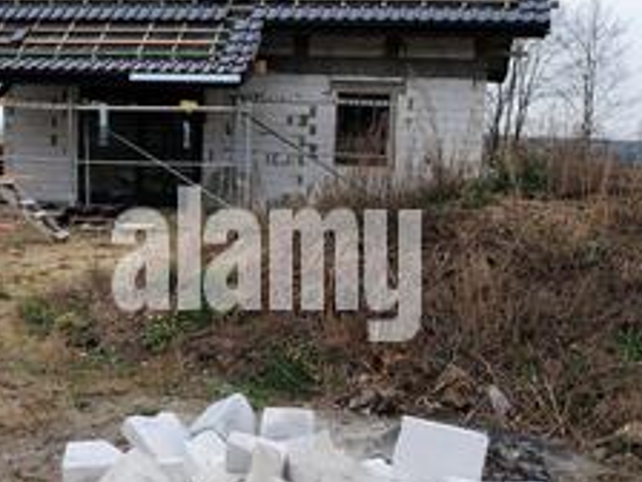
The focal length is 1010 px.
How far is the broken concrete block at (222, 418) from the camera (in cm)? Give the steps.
Endpoints: (189, 430), (256, 420)
True size ≈ 36.4 cm
Size in pixels = √((256 − 189)² + (430 − 420)²) = 68 px
Distance from the camera = focal length × true size / size in pixels = 1010 × 36.4 / 68 = 540.6 cm
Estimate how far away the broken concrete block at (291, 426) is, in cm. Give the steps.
Endpoints: (259, 426), (316, 425)
True size ≈ 29.4 cm
Size in pixels = √((316 − 259)² + (426 − 425)²) = 57 px
Distance from the camera = focal length × true size / size in pixels = 1010 × 29.4 / 57 = 520.9 cm
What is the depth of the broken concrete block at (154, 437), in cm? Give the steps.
Endpoints: (122, 435), (187, 435)
True size ≈ 32.4 cm
Size in pixels = 187 − 122 = 65 px
Distance from the camera = focal length × true size / size in pixels = 1010 × 32.4 / 65 = 503.4 cm
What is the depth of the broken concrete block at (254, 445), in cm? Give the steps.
Endpoints: (225, 454), (286, 454)
True size ≈ 28.2 cm
Size in pixels = 286 − 225 = 61 px
Distance from the camera = focal length × true size / size in pixels = 1010 × 28.2 / 61 = 466.9 cm
